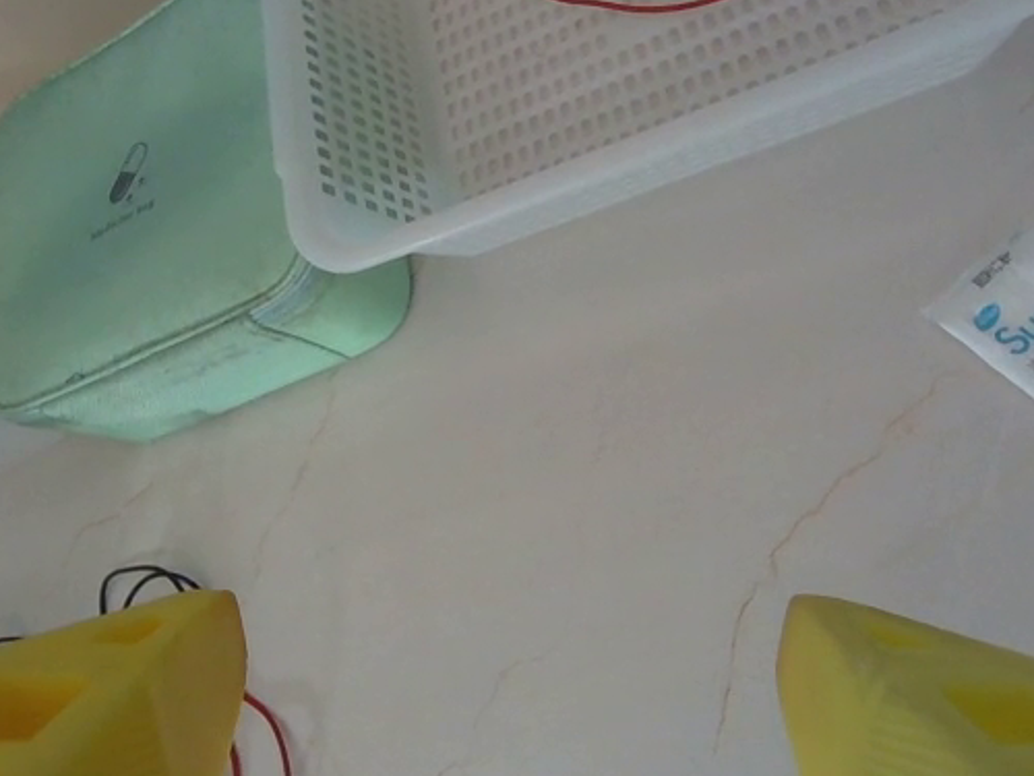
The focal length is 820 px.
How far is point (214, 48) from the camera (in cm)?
45.6
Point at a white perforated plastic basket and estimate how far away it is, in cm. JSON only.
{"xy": [460, 114], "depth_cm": 47.1}
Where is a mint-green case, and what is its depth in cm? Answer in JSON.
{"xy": [154, 301], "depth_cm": 42.6}
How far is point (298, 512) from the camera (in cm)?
46.6
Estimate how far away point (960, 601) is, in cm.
31.8
